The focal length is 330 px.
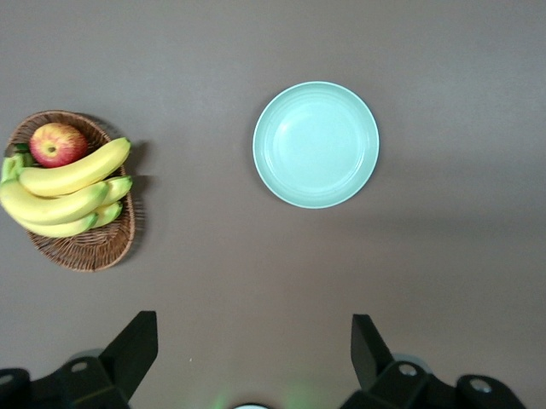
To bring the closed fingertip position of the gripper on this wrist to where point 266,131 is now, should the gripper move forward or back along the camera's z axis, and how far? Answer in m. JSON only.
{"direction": "forward", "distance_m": 0.371}

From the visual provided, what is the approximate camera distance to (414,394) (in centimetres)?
9.3

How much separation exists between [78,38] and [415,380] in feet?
2.11

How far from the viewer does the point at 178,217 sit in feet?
1.94

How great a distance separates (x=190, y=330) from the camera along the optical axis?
0.65 meters

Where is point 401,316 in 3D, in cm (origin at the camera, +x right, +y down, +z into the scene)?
(23.5, 20.3, 61.6)

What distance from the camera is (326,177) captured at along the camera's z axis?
1.819 feet

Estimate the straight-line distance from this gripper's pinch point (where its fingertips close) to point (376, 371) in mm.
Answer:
68

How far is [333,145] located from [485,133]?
0.804 feet

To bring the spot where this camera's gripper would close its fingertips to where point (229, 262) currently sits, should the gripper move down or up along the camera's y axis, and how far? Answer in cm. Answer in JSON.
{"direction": "down", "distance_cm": 3.6}

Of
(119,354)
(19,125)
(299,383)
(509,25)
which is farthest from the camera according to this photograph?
(299,383)

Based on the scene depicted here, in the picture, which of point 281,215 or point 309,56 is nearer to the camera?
point 309,56

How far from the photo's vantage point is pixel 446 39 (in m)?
0.50

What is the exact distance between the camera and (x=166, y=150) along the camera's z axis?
562mm

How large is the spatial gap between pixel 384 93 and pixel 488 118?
0.17m

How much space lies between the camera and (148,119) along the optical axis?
0.55 m

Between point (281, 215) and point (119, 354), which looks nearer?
point (119, 354)

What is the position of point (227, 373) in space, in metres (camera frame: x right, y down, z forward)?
(-0.098, 0.336, 0.666)

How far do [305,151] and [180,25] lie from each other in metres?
0.28

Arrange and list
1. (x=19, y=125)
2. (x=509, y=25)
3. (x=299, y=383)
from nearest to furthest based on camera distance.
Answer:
(x=509, y=25)
(x=19, y=125)
(x=299, y=383)

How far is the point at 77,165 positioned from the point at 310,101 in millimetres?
371

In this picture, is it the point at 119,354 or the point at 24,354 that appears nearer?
the point at 119,354

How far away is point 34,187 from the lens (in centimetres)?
49.7

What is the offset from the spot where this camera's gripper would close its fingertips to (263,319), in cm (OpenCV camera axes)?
(-1.4, 15.0, 46.7)

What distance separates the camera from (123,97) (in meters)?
0.54

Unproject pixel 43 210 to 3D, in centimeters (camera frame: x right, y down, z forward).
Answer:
(-34.9, 0.3, 49.1)

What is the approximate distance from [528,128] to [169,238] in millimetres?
630
